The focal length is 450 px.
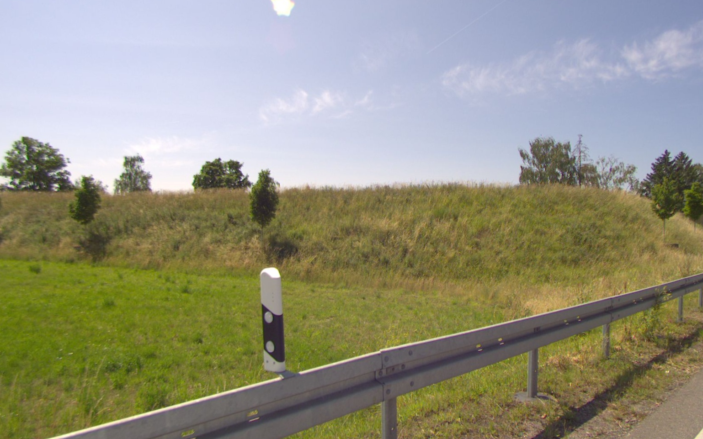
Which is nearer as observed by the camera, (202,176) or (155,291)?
(155,291)

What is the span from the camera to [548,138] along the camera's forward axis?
257ft

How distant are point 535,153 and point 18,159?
78.0m

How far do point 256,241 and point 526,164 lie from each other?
199 feet

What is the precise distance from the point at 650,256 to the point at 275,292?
25523 mm

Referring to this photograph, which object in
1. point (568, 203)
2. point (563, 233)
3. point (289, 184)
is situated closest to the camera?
point (563, 233)

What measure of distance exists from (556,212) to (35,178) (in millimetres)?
63226

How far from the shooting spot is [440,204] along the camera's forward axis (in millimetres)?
33491

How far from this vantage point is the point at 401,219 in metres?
32.5

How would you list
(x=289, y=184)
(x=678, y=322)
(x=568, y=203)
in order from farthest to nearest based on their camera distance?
(x=289, y=184) > (x=568, y=203) > (x=678, y=322)

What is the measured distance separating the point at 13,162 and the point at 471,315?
214 ft

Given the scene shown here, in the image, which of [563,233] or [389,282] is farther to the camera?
[563,233]

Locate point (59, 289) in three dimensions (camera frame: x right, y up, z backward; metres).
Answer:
(-14.42, -3.34, -22.66)

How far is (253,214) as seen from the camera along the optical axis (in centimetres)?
3266

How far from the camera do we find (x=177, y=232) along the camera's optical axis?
120 feet

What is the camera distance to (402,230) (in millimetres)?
31499

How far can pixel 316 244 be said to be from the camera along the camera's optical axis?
31.7 m

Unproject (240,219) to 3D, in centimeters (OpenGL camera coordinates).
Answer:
(-882, -1, -3640)

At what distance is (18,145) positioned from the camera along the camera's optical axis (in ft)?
201

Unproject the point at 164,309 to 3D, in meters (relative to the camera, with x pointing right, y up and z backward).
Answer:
(-7.46, -3.47, -18.20)

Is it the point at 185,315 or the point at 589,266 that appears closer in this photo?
the point at 185,315

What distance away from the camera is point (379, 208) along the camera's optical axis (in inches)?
1362

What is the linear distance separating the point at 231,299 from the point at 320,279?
842cm
